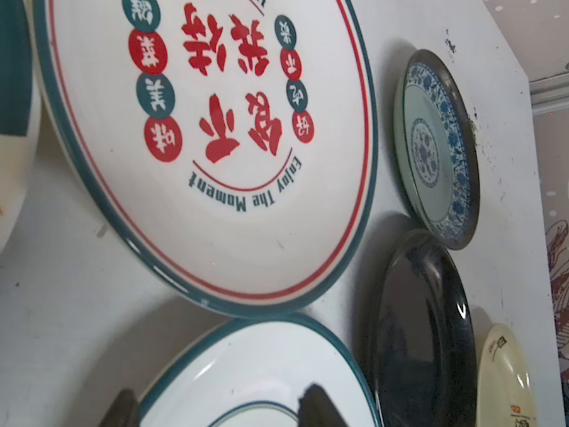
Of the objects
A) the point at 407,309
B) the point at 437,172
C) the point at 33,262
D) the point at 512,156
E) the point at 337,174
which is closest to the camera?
the point at 33,262

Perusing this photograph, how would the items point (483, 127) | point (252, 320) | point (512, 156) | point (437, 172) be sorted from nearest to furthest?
point (252, 320), point (437, 172), point (483, 127), point (512, 156)

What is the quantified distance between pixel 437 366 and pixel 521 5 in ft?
1.730

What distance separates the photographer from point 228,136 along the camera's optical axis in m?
0.194

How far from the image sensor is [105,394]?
0.141 m

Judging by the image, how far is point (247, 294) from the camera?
6.74 inches

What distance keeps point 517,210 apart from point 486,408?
0.262 m

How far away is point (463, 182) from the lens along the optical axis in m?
0.415

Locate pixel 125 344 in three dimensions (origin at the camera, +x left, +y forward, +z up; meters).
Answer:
(0.057, 0.148, -0.043)

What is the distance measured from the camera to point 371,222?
0.298 metres

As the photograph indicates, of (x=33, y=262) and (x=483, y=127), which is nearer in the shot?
(x=33, y=262)

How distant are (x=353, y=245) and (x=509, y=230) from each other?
0.390m

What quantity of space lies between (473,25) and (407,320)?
39.7cm

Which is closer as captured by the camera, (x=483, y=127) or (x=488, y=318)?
(x=488, y=318)

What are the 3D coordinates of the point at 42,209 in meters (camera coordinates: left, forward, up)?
(0.078, 0.128, 0.001)

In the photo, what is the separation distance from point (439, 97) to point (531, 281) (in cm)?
30.7

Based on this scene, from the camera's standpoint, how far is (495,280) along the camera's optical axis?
485 mm

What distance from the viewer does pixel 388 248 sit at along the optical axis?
311 mm

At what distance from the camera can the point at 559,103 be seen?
2.552 feet

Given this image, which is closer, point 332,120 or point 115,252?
point 115,252

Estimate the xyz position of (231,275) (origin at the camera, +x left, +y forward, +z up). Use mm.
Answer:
(22, 173, -23)

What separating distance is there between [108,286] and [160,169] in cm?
4.6

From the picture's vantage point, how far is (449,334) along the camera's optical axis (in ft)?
1.140
